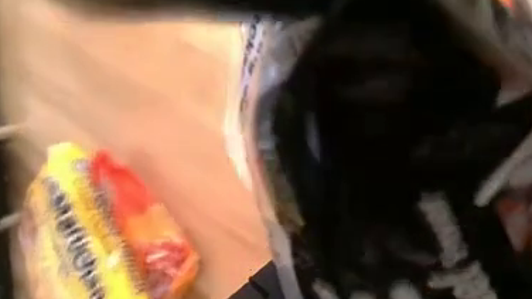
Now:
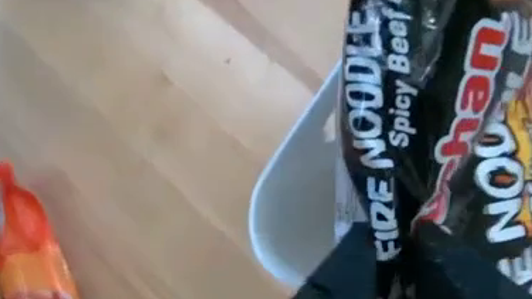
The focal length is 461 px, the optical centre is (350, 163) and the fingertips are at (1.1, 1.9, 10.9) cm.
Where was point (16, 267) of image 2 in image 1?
[133, 226]
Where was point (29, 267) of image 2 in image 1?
[141, 225]
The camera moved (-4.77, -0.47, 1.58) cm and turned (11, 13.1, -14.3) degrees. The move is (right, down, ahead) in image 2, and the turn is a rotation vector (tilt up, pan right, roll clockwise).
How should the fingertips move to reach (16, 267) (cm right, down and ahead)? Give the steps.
Same point in image 1: (133, 226)
Lens distortion: small
Corrected for the turn = (133, 226) rotated by (-11, -13.1, 14.3) degrees = (-49, 254)
Parallax in x = -49 - 16 = -65 px
Pixels from centre = -49 - 350 = -399 px
Depth = (focal length × move right - pixels from centre × move ahead) / parallax = (461 × (-4.77) - (-399) × 1.58) / (-65) = (-2198.97 - (-630.42)) / (-65) = -1568.55 / (-65) = 24.1 cm
Right of the camera ≈ -17.7 cm
Down from the camera ≈ 5.5 cm
Offset = (right, down, depth) - fingertips = (-17.7, 5.5, 24.1) - (1.1, 1.9, 10.9) = (-18.8, 3.6, 13.2) cm
Between the fingers? no
